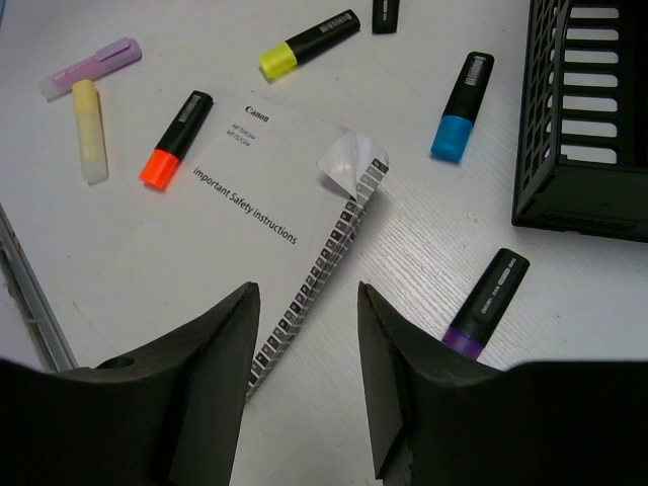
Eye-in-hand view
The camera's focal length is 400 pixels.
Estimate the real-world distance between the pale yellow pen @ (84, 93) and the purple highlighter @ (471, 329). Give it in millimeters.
Approximately 438 mm.

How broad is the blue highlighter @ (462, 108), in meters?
Approximately 0.026 m.

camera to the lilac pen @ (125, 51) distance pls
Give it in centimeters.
Approximately 42.5 cm.

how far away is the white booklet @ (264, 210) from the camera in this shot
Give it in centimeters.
Approximately 33.7 cm.

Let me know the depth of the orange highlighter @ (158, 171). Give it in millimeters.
Approximately 368 mm.

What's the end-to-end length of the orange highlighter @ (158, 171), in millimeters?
Approximately 106 mm.

